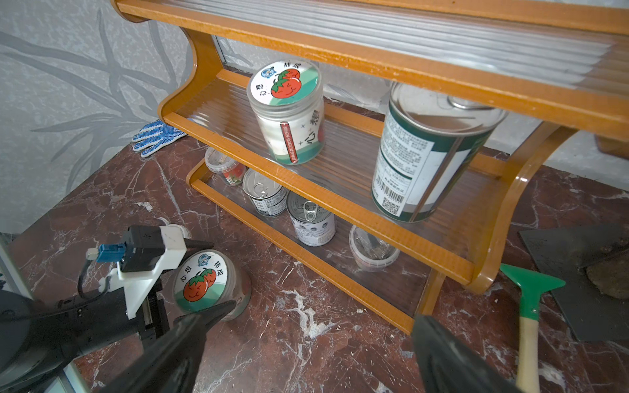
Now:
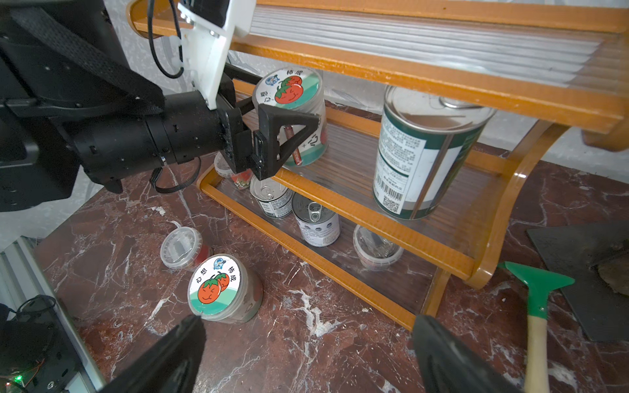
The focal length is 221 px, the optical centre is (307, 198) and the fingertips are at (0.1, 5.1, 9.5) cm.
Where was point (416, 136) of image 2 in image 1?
[424, 137]
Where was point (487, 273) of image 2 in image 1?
[488, 279]
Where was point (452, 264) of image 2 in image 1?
[452, 269]
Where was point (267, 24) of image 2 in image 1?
[261, 11]
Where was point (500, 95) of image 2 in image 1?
[516, 96]
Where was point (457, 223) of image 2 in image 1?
[453, 224]
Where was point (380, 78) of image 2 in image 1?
[388, 74]
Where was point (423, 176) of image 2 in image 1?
[427, 179]
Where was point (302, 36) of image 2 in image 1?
[299, 26]
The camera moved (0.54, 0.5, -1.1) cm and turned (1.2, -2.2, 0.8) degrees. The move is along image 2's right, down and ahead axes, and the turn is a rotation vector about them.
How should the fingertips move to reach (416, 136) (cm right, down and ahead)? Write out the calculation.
Same point in image 1: (424, 137)
Lens distortion: small
Corrected for the turn = (424, 137) rotated by (-1.2, 2.2, -0.8) degrees = (434, 139)
Disparity in x = 434 - 416 = 18 px
Pixels from centre = 434 - 307 = 127 px
Depth = (focal length × move right - pixels from centre × move ahead) / disparity = (221 × 0.54 - 127 × (-1.1)) / 18 = (119.34 - (-139.7)) / 18 = 259.04 / 18 = 14.4 cm
Right of the camera ≈ 7.1 cm
Down from the camera ≈ -3.8 cm
Offset = (right, down, depth) - fingertips = (7.1, -3.8, 14.4) - (0.1, 5.1, 9.5) = (7.0, -8.9, 4.9) cm
Between the fingers? no
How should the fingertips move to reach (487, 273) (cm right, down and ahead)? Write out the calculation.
Same point in image 1: (488, 279)
Lens distortion: small
Corrected for the turn = (488, 279) rotated by (-1.2, 2.2, -0.8) degrees = (505, 284)
Disparity in x = 505 - 487 = 18 px
Pixels from centre = 505 - 307 = 198 px
Depth = (focal length × move right - pixels from centre × move ahead) / disparity = (221 × 0.54 - 198 × (-1.1)) / 18 = (119.34 - (-217.8)) / 18 = 337.14 / 18 = 18.7 cm
Right of the camera ≈ 15.3 cm
Down from the camera ≈ 6.0 cm
Offset = (right, down, depth) - fingertips = (15.3, 6.0, 18.7) - (0.1, 5.1, 9.5) = (15.2, 0.9, 9.2) cm
Between the fingers? no
